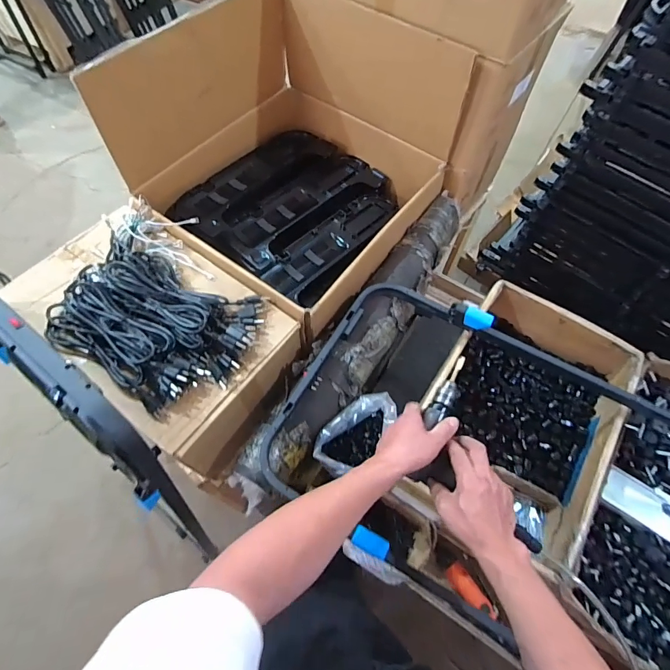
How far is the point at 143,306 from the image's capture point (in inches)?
31.44

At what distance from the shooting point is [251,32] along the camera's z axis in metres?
0.95

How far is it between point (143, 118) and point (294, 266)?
451 mm

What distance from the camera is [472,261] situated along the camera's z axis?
188.5cm

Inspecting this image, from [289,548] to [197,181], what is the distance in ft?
3.00

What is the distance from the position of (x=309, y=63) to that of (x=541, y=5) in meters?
0.54

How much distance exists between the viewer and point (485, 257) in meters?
1.93

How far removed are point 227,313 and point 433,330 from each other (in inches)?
23.31

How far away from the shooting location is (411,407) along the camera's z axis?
0.68 meters

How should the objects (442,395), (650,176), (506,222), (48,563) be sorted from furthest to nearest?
(506,222) → (48,563) → (650,176) → (442,395)

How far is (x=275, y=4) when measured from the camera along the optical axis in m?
0.96

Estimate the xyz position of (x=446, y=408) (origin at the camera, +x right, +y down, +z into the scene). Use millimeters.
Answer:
(182, 120, 662)

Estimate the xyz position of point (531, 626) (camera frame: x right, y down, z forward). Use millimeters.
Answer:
(223, 331, 460)

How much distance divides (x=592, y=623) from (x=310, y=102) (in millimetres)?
1407

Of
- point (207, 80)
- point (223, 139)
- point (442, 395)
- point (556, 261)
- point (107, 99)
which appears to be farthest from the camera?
point (556, 261)

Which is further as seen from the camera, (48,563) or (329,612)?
(48,563)

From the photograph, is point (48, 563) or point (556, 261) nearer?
point (48, 563)

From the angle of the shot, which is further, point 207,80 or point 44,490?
point 44,490

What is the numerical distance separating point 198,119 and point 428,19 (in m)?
0.55

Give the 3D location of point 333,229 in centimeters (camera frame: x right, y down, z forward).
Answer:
(-0.4, -28.5, 109.2)

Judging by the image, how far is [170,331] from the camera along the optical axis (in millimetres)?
783

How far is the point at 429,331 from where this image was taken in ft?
3.78

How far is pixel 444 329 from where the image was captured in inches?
43.73
